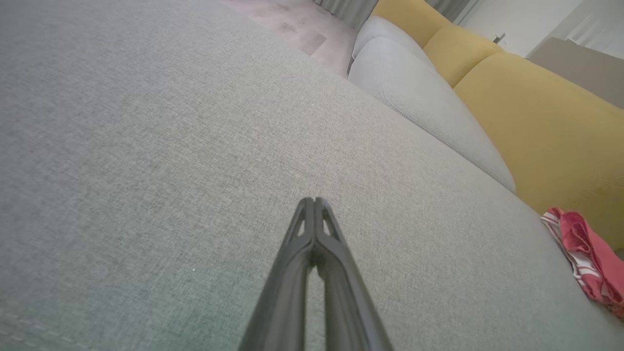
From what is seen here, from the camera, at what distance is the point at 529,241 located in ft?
1.082

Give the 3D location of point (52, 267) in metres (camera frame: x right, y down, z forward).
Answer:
(-0.118, 0.037, 0.101)

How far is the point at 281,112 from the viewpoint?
0.756 ft

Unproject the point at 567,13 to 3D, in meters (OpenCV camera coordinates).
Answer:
(1.543, -1.041, 1.307)

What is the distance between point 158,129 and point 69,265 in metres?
0.093

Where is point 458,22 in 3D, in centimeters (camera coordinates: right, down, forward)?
(175.9, -196.8, 276.8)

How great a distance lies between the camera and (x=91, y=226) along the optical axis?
11.5 centimetres

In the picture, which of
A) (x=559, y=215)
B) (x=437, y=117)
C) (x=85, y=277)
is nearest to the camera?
(x=85, y=277)

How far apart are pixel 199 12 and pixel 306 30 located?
1934 millimetres

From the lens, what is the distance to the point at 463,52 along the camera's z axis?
1579mm

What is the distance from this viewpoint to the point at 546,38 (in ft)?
4.554

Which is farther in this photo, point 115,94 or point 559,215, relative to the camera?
point 559,215

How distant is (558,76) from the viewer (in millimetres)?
901

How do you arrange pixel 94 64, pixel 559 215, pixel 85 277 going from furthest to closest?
1. pixel 559 215
2. pixel 94 64
3. pixel 85 277

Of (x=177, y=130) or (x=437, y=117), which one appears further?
(x=437, y=117)

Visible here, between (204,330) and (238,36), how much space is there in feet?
1.080

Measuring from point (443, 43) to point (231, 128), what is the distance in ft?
7.970

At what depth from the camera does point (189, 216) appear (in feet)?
0.453

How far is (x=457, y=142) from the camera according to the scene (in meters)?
0.648

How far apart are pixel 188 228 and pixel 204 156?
53 mm

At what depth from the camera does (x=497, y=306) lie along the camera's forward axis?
21.5 centimetres

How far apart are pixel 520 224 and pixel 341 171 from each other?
326 mm

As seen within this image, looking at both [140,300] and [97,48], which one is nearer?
[140,300]
